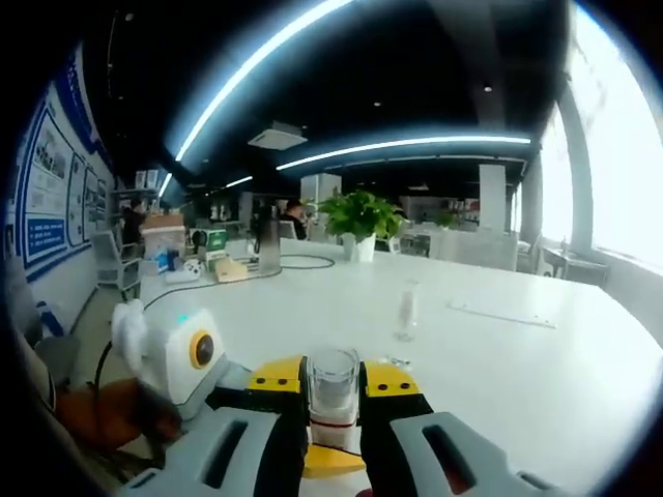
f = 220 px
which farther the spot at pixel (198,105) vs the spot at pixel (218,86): The spot at pixel (198,105).
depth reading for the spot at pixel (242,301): 0.47 m.
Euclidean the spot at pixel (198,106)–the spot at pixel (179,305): 3.40 m.
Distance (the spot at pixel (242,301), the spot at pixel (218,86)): 3.01 m.
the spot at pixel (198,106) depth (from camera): 2.18 m.
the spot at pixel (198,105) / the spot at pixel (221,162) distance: 2.30 m.
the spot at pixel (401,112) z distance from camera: 2.65 m.
